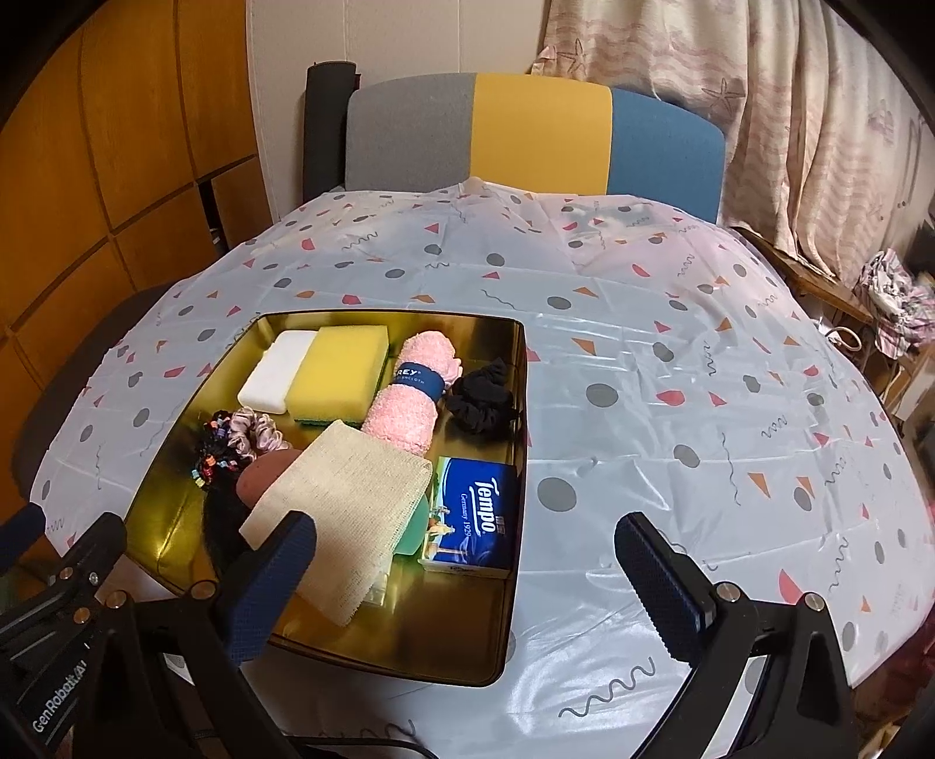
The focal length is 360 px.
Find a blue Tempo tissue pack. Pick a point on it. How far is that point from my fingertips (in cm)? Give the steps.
Where the fingertips would meet: pixel (467, 507), depth ≈ 12.9 cm
Blue Tempo tissue pack: pixel (477, 514), depth ≈ 20.8 cm
Forward = object depth - fingertip depth = 20.8 - 12.9 = 7.9 cm
Right of the fingertips ≈ 0.6 cm
Down from the fingertips ≈ 2.7 cm
Total distance = sqrt(forward^2 + right^2 + down^2) = sqrt(7.9^2 + 0.6^2 + 2.7^2) = 8.4 cm
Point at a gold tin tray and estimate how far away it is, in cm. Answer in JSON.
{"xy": [176, 508], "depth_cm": 22.1}
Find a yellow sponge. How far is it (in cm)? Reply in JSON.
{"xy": [339, 365], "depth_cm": 28.8}
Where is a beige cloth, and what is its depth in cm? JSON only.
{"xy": [345, 514], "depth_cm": 18.0}
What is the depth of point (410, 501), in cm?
18.8
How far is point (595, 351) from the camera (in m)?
0.359
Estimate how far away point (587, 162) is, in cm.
75.6
